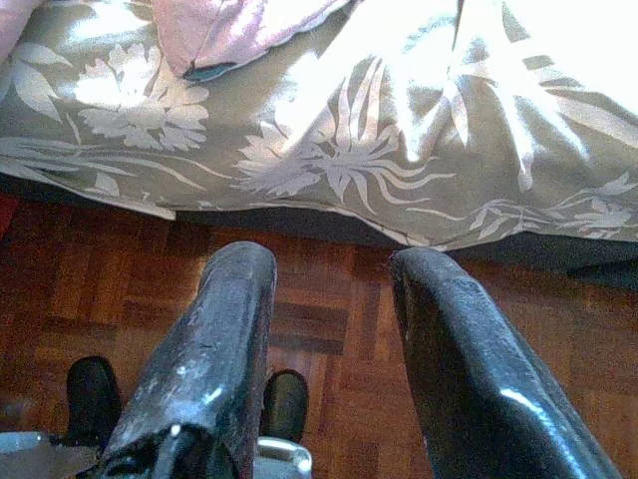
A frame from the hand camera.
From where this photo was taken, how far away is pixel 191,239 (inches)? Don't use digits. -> Twenty-eight inches
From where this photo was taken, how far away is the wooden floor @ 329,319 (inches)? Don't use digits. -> Twenty-eight inches
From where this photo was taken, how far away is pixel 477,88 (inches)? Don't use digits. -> Twelve inches
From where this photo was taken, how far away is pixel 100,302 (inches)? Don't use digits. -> Twenty-eight inches
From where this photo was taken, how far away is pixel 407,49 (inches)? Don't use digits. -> Twelve inches
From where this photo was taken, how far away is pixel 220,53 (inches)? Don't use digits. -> Eleven inches
